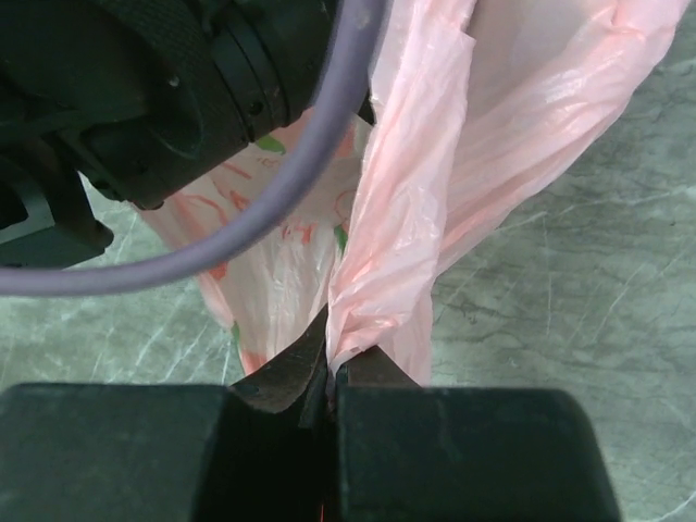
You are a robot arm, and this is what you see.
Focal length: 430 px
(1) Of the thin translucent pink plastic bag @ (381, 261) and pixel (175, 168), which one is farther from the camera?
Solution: pixel (175, 168)
